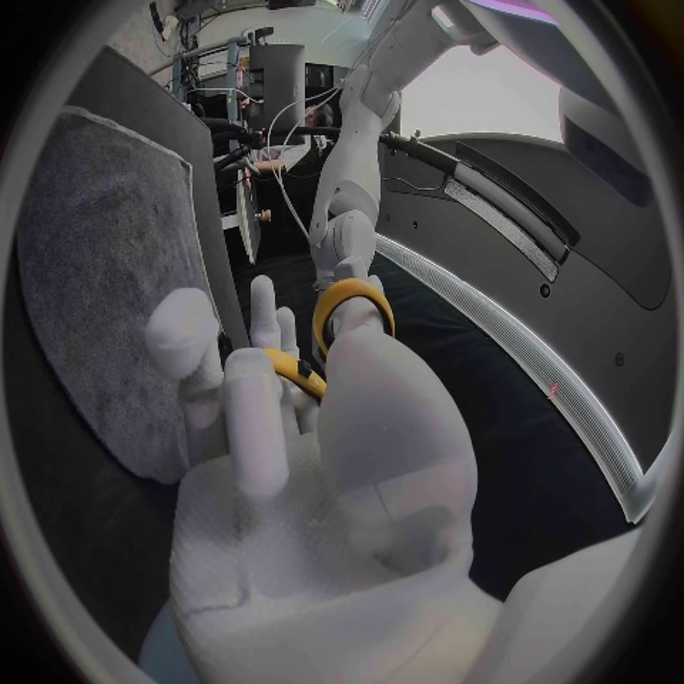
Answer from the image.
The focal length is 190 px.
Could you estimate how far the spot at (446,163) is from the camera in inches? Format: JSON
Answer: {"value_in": 15.6}
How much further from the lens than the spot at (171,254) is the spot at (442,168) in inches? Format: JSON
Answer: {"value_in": 8.6}
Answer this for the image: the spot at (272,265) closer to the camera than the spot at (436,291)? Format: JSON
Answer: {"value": false}
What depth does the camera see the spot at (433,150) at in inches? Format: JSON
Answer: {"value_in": 15.9}
